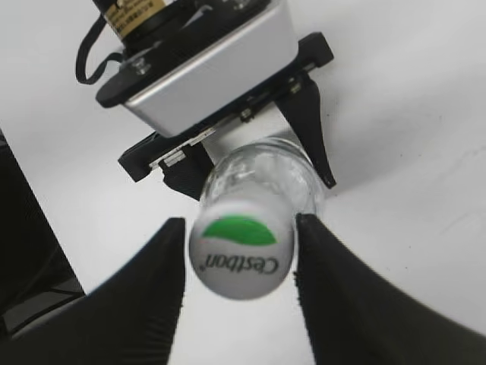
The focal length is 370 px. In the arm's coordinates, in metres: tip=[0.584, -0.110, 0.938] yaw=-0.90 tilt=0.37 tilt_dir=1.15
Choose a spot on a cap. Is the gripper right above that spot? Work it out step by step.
Cap: at (241, 255)
Going straight down, the gripper lands at: (241, 246)
Gap right in the picture ~ 0.002 m
Gap up in the picture ~ 0.002 m
Picture right, in the arm's axes = (cos(yaw), sin(yaw)) = (cos(-0.90), sin(-0.90)) = (0.622, -0.783)
Picture up, in the arm's axes = (-sin(yaw), cos(yaw)) = (0.783, 0.622)
Move = gap right * picture right + gap up * picture up = 0.002 * (0.622, -0.783) + 0.002 * (0.783, 0.622) = (0.003, 0.000) m
New position = tip + move = (0.584, -0.110) + (0.003, 0.000) = (0.587, -0.110) m
Length of the move = sqrt(0.003**2 + 0.000**2) = 0.003 m
Lined up (within 0.02 m)? 0.003 < 0.02, so yes
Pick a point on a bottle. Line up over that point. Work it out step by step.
Bottle: at (262, 175)
Going straight down, the gripper lands at: (241, 246)
Gap right in the picture ~ 0.003 m
Gap up in the picture ~ 0.020 m
Picture right, in the arm's axes = (cos(yaw), sin(yaw)) = (cos(-0.90), sin(-0.90)) = (0.622, -0.783)
Picture up, in the arm's axes = (-sin(yaw), cos(yaw)) = (0.783, 0.622)
Move = gap right * picture right + gap up * picture up = 0.003 * (0.622, -0.783) + 0.020 * (0.783, 0.622) = (0.018, 0.010) m
New position = tip + move = (0.584, -0.110) + (0.018, 0.010) = (0.602, -0.100) m
Length of the move = sqrt(0.018**2 + 0.010**2) = 0.021 m
Lined up already (within 0.02 m)? 0.021 >= 0.02, so no
